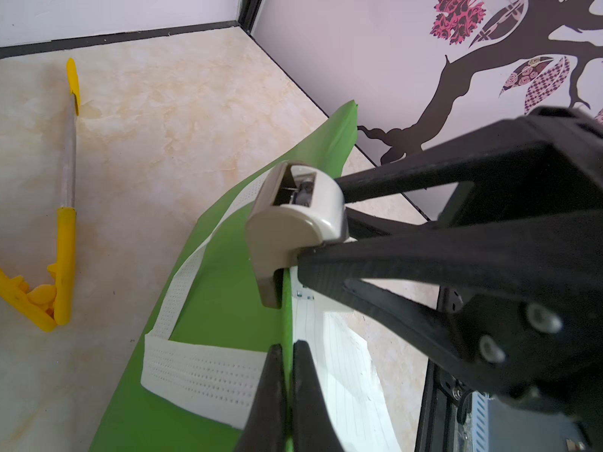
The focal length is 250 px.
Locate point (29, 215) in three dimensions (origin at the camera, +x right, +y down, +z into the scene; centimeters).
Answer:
(-27.5, -1.0, 23.5)

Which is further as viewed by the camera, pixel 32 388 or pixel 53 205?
pixel 53 205

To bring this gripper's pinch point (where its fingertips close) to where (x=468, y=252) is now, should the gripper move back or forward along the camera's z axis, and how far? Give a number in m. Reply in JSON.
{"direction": "back", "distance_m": 0.027}

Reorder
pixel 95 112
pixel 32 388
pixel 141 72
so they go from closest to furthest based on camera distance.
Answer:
pixel 32 388 < pixel 95 112 < pixel 141 72

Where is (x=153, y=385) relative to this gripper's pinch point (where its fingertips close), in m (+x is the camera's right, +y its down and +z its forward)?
(-0.084, 0.044, 0.055)

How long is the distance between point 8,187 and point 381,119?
693mm

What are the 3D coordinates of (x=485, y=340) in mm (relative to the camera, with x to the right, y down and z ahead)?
(59, 34, 87)

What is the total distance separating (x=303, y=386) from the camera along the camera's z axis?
7.4 cm

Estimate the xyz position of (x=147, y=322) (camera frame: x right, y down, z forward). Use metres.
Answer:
(-0.145, 0.085, 0.230)

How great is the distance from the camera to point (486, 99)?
0.54 metres

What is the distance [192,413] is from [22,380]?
0.19 m

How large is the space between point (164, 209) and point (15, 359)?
0.18m

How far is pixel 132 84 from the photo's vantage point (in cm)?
36.9

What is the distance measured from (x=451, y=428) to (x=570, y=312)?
455 millimetres

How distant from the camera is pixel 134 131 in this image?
337 mm

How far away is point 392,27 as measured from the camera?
553 millimetres

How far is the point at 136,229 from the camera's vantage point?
0.28m

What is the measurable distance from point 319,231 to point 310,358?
0.04 meters

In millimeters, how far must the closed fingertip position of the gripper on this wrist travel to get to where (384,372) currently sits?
351

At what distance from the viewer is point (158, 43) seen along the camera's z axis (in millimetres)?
437

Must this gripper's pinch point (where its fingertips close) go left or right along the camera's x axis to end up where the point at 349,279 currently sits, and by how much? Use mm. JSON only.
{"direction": "right", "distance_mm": 23}

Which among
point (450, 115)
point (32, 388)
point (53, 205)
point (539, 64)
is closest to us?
point (32, 388)

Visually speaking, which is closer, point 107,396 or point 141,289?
point 107,396

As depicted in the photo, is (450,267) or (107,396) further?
(107,396)

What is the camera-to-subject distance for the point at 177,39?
471 mm

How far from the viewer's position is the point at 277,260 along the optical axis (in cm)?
9.2

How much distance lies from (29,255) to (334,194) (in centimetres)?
30.3
